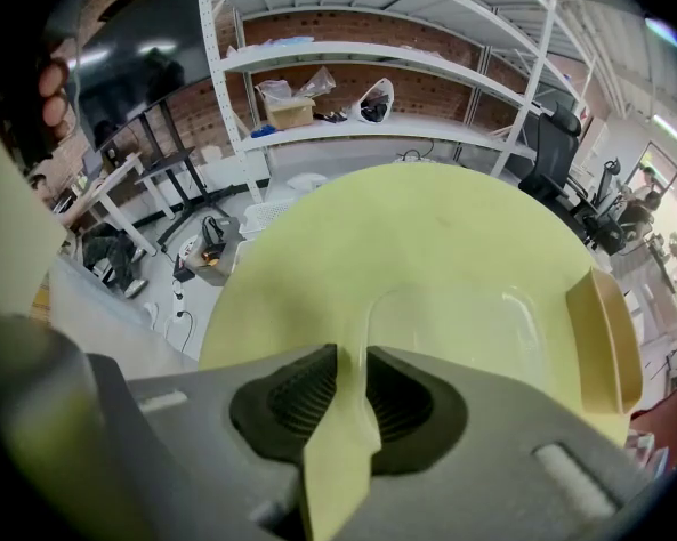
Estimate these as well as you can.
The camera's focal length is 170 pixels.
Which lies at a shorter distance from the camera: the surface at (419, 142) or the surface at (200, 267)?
the surface at (200, 267)
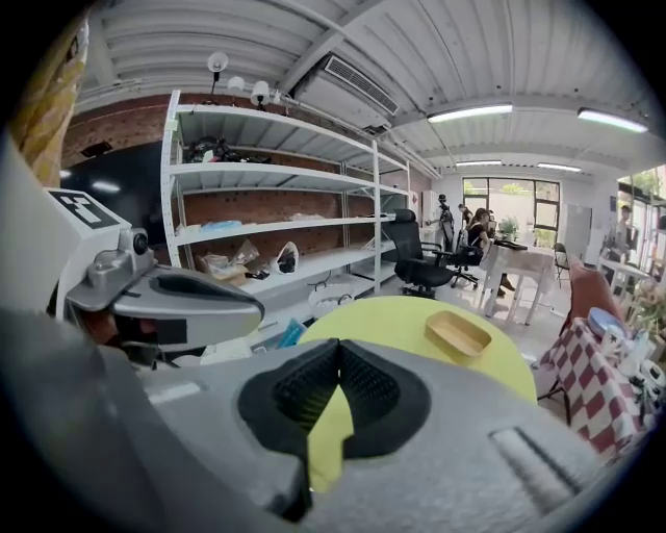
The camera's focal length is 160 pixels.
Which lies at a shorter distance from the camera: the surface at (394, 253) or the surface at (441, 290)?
the surface at (441, 290)
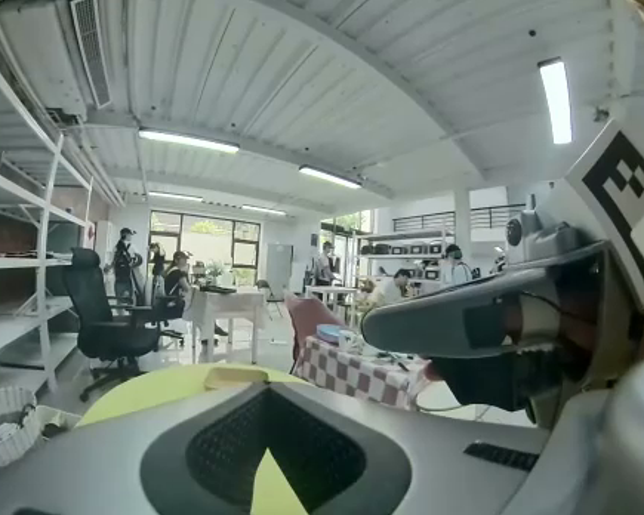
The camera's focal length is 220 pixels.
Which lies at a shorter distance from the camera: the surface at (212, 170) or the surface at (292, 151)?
the surface at (292, 151)
